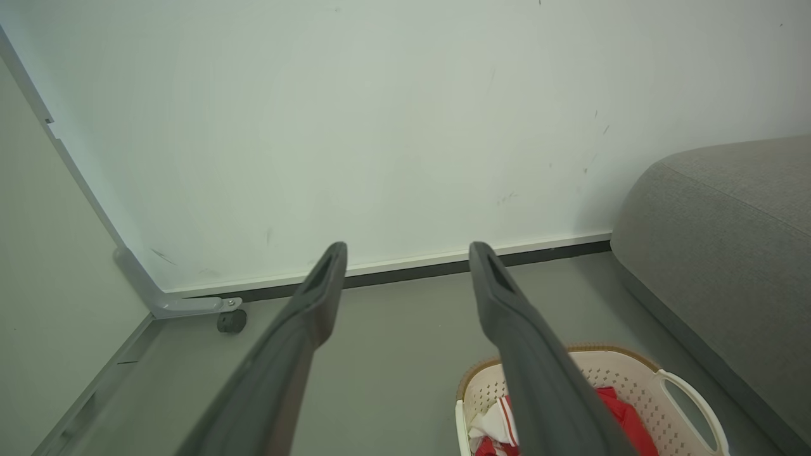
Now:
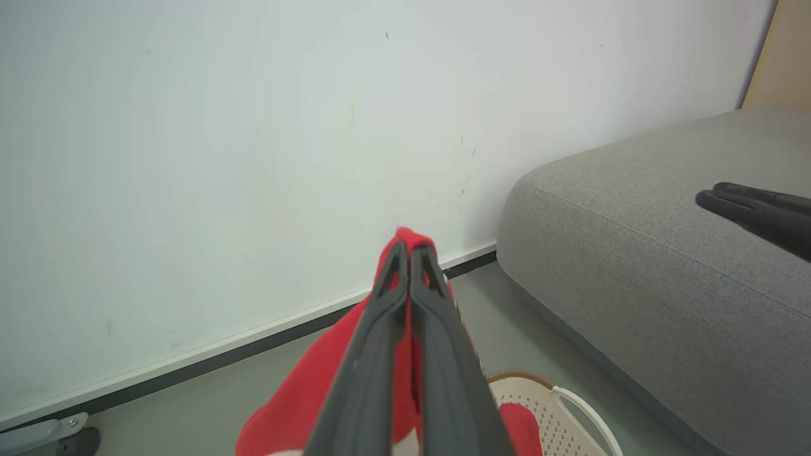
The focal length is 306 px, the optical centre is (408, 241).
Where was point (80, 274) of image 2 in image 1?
[258, 190]
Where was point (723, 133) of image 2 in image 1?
out of view
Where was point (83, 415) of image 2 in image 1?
[239, 300]
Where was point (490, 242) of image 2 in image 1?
[604, 230]
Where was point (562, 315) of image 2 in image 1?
[679, 310]
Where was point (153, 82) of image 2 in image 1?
[337, 40]
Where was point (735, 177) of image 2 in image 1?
out of view
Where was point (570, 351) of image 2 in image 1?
[679, 353]
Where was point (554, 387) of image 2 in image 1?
[659, 370]
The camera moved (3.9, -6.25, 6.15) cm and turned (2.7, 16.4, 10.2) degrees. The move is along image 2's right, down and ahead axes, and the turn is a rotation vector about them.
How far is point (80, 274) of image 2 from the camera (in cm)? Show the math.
Same point in image 1: (258, 190)
Lens distortion: too large to triangulate
Depth by eye ≈ 47.4 cm
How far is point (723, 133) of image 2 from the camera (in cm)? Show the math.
Same point in image 1: out of view, so can't triangulate
Depth by eye ≈ 62.8 cm
